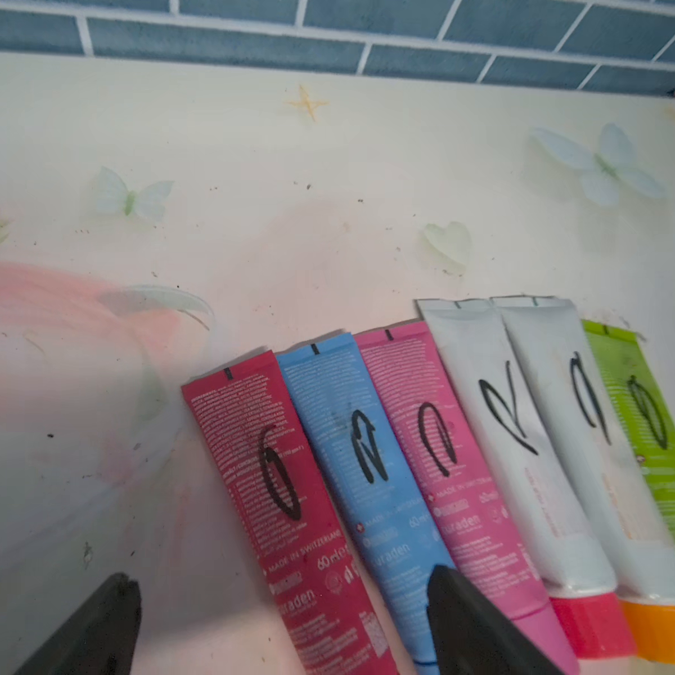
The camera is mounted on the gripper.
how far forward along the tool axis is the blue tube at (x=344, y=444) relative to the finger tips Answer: About 3 in along the axis.
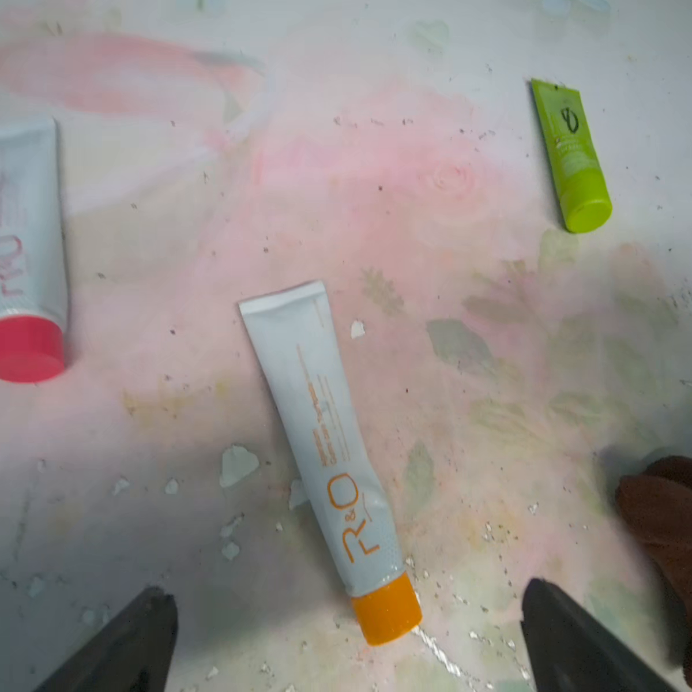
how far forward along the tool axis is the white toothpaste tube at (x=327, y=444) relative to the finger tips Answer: About 4 in along the axis.
